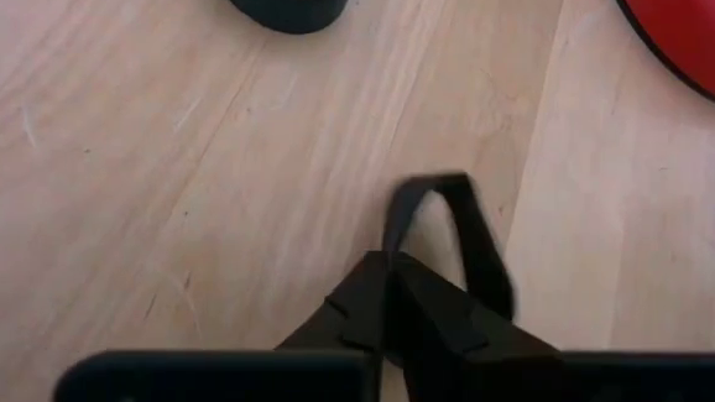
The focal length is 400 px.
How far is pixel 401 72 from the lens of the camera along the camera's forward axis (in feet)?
0.418

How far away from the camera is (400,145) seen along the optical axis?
121 millimetres

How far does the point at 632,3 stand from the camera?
0.168 meters

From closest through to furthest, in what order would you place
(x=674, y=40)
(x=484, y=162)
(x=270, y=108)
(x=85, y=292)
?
1. (x=85, y=292)
2. (x=270, y=108)
3. (x=484, y=162)
4. (x=674, y=40)

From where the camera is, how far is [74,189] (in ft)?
0.291

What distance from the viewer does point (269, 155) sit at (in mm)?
106

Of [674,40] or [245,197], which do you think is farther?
[674,40]

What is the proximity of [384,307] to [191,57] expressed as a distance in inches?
3.21

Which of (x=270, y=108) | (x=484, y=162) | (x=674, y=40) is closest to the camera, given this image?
(x=270, y=108)

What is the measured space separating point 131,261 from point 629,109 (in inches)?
7.21

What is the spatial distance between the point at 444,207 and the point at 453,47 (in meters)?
0.057

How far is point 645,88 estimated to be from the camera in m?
0.169

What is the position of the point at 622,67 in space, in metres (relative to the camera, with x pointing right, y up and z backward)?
(0.110, 0.055, -0.167)

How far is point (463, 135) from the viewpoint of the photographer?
130mm

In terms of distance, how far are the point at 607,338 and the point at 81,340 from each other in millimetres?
150

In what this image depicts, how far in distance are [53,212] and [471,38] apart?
0.442ft

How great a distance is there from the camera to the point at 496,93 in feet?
0.458

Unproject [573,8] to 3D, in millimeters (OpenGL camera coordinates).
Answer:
(88, 79, -165)

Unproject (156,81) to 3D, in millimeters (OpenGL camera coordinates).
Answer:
(-52, 31, -100)

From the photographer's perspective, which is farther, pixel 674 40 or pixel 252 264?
pixel 674 40

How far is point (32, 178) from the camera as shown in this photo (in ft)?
0.283

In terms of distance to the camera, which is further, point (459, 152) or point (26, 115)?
point (459, 152)

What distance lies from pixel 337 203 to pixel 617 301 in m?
0.103
